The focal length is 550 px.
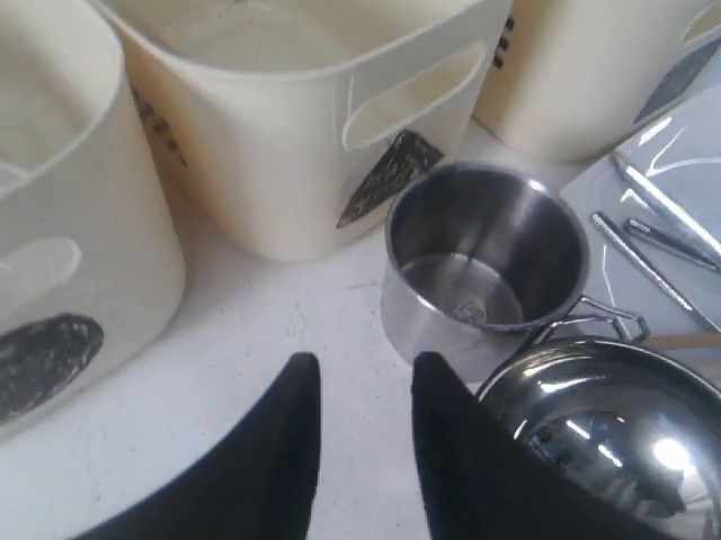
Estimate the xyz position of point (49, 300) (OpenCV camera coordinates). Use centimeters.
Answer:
(-10.7, 1.9, 19.2)

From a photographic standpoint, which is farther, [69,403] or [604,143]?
[604,143]

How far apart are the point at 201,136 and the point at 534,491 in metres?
0.189

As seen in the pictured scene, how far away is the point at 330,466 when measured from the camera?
0.813 ft

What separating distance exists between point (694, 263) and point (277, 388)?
289 millimetres

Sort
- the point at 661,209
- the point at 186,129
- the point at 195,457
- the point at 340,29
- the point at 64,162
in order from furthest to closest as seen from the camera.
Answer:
the point at 340,29, the point at 661,209, the point at 195,457, the point at 186,129, the point at 64,162

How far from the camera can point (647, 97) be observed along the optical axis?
1.018ft

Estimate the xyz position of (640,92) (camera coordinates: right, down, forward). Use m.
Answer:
(0.151, -0.082, 0.302)

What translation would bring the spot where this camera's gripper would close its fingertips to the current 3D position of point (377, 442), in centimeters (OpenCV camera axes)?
(0.7, 5.9, 13.4)

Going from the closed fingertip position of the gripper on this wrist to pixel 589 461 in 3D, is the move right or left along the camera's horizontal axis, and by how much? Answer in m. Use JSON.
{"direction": "right", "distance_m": 0.086}

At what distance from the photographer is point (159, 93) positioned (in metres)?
0.216

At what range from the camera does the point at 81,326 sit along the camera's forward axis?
21.6 cm

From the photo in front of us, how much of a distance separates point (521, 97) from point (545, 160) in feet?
0.164

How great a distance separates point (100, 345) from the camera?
23.6cm

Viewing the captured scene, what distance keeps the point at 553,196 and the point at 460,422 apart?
0.593ft

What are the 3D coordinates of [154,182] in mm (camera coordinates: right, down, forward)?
(-79, -24, 216)

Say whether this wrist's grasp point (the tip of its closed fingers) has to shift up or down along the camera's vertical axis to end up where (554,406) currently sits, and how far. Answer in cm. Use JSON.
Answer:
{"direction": "down", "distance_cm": 3.1}

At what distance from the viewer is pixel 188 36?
15.82 inches

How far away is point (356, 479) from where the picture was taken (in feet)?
0.805

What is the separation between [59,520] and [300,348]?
0.402 ft

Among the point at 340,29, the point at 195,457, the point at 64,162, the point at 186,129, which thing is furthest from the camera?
the point at 340,29

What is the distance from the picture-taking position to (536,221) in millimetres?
258

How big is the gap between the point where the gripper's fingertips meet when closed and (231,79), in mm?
113

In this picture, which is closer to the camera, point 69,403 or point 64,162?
point 64,162

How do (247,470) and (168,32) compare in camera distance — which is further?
(168,32)

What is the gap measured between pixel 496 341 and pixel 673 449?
0.240ft

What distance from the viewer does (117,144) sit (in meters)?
0.174
